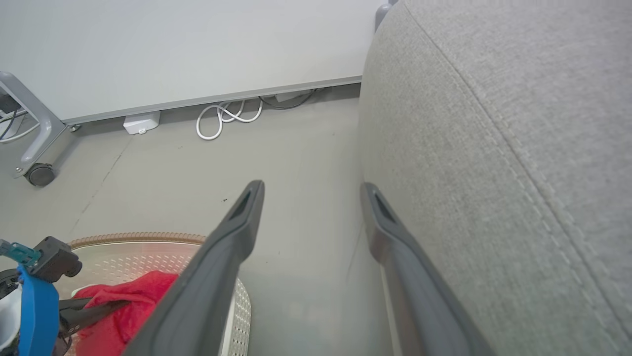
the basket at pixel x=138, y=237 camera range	31 centimeters.
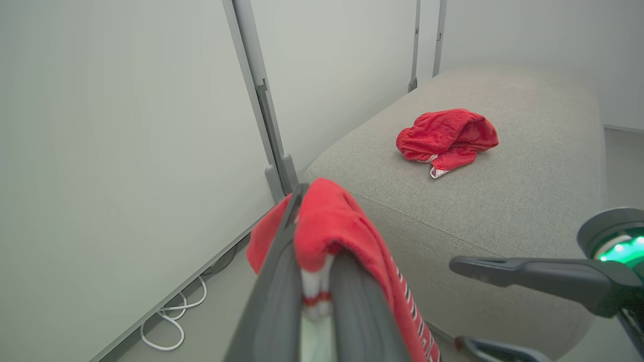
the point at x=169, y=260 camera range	61 centimeters.
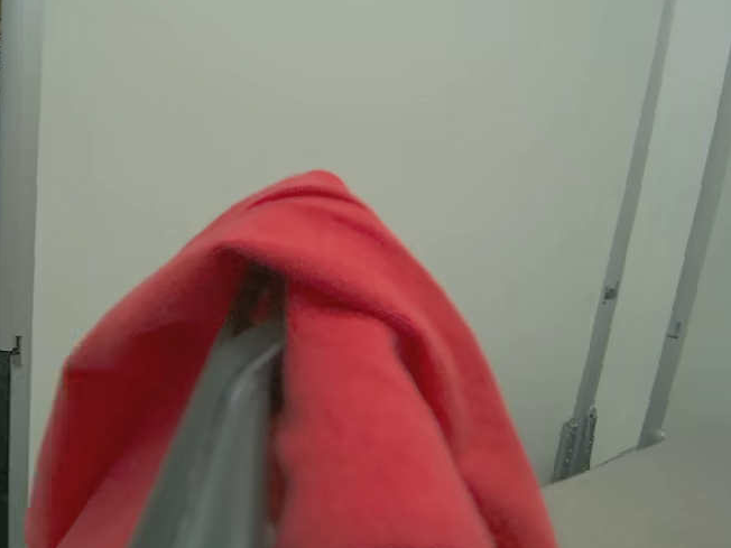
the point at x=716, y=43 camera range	92 centimeters.
